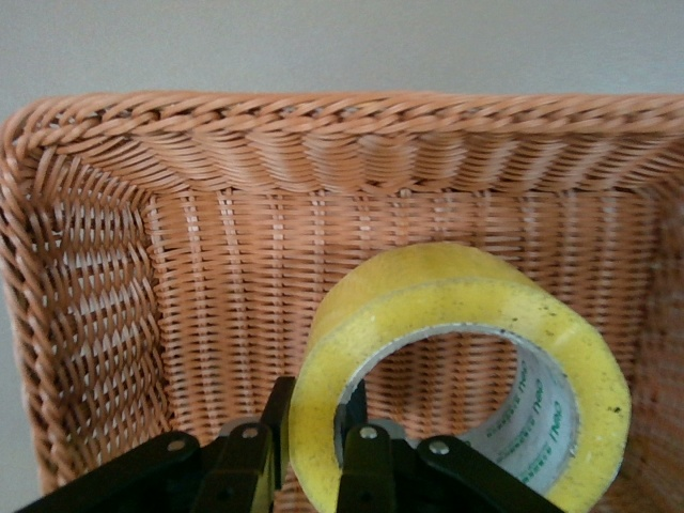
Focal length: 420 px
The spot at column 423, row 402 lies at roughly 24.6 cm from the camera.
Measured from the camera, the tape @ column 459, row 321 is 12.6 cm away.
In the comparison between the basket floor @ column 246, row 279 and the spot at column 276, row 487, the closer to the camera is the spot at column 276, row 487.
The distance separating the basket floor @ column 246, row 279 and the spot at column 592, row 418 is roughly 17.3 cm.
